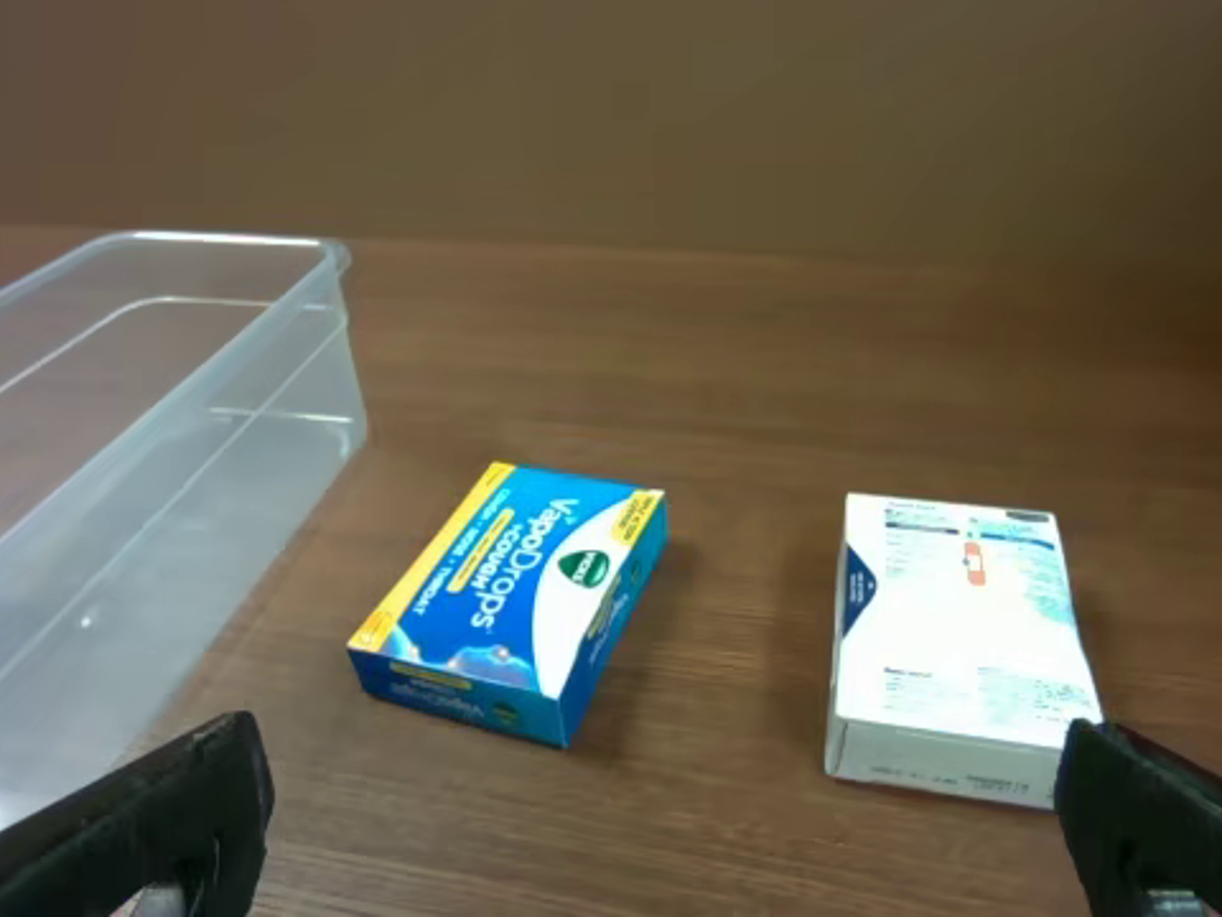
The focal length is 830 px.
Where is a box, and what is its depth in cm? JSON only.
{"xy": [479, 648], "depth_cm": 28.1}
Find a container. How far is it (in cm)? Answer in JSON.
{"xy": [179, 342], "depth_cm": 41.6}
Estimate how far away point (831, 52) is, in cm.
52.9
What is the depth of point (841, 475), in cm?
39.8
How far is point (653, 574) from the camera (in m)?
0.345
